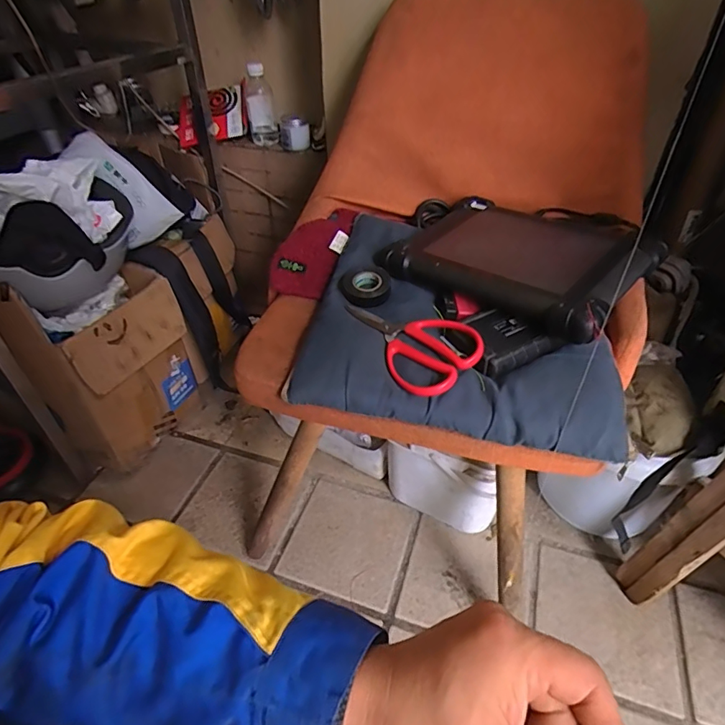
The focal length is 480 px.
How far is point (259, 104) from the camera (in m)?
0.947
